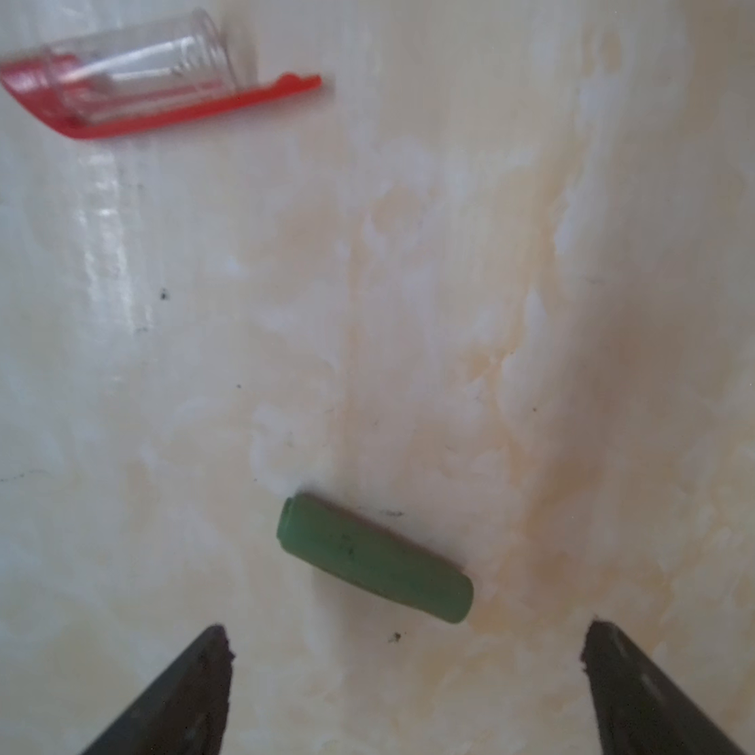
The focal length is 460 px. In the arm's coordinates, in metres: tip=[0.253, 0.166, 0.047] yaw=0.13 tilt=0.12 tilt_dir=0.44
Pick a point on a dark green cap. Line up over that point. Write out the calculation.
Dark green cap: pixel (376, 558)
Spot straight below the gripper: (391, 545)
Error right in the picture ≈ -0.004 m
Error up in the picture ≈ -0.002 m
Picture right, in the arm's axes = (cos(yaw), sin(yaw)) = (cos(0.13), sin(0.13)) = (0.992, 0.130)
Picture up, in the arm's axes = (-sin(yaw), cos(yaw)) = (-0.130, 0.992)
Move = error right × picture right + error up × picture up = -0.004 × (0.992, 0.130) + (-0.002) × (-0.130, 0.992) = (-0.004, -0.003) m
New position = tip + move = (0.253, 0.166) + (-0.004, -0.003) = (0.249, 0.163) m
Length of the move = √((-0.004)² + (-0.003)²) = 0.005 m
Already lined up (within 0.02 m)? 0.005 < 0.02, so yes
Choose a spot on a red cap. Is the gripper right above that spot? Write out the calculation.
Red cap: pixel (145, 76)
Spot straight below the gripper: (391, 545)
Error right in the picture ≈ -0.043 m
Error up in the picture ≈ 0.098 m
Picture right, in the arm's axes = (cos(yaw), sin(yaw)) = (cos(0.13), sin(0.13)) = (0.992, 0.130)
Picture up, in the arm's axes = (-sin(yaw), cos(yaw)) = (-0.130, 0.992)
Move = error right × picture right + error up × picture up = -0.043 × (0.992, 0.130) + 0.098 × (-0.130, 0.992) = (-0.055, 0.092) m
New position = tip + move = (0.253, 0.166) + (-0.055, 0.092) = (0.198, 0.258) m
Length of the move = √((-0.055)² + 0.092²) = 0.107 m
Lined up (within 0.02 m)? 0.107 ≥ 0.02, so no
